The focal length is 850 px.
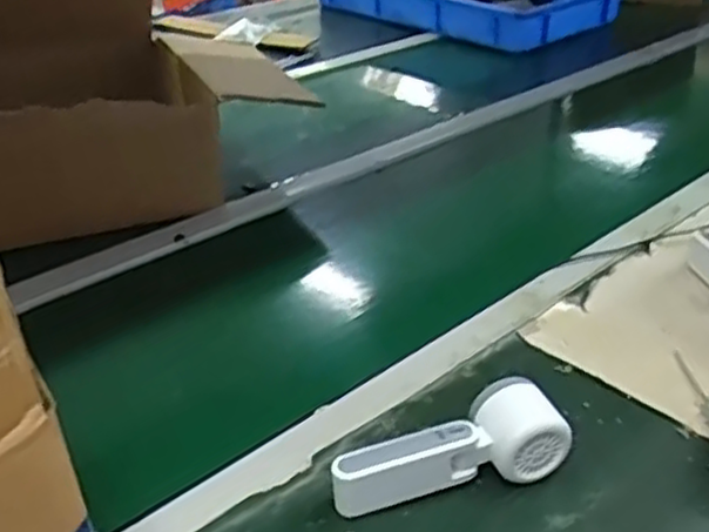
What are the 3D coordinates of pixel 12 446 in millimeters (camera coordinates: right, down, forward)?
(-166, 88, 420)

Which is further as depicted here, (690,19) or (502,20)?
(690,19)

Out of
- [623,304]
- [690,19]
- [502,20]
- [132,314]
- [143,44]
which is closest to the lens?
[623,304]

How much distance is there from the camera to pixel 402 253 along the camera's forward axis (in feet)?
7.91

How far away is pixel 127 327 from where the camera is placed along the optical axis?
1.24m

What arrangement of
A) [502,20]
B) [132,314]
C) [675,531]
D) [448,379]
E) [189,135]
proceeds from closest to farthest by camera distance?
[675,531]
[448,379]
[189,135]
[132,314]
[502,20]

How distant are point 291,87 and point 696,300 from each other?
530mm

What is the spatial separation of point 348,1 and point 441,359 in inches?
44.05

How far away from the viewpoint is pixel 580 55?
5.560 ft

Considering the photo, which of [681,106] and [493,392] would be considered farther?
[681,106]

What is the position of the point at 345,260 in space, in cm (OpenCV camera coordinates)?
(-2.6, -1.8, 254.7)

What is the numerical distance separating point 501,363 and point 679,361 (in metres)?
0.16

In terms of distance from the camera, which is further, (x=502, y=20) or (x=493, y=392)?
(x=502, y=20)

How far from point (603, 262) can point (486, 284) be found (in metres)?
1.43

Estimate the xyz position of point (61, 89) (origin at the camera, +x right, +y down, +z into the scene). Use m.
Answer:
(-0.388, -0.234, 1.135)

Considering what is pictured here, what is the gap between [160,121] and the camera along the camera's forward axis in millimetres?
869

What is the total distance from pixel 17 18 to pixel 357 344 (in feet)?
5.61

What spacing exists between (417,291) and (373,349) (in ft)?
0.96

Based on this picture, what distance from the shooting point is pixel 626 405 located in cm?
67.2

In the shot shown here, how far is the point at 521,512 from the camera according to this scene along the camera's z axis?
577 mm

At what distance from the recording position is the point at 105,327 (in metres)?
1.23

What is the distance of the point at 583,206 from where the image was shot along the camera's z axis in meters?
1.87

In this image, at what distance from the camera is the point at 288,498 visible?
57.7 centimetres
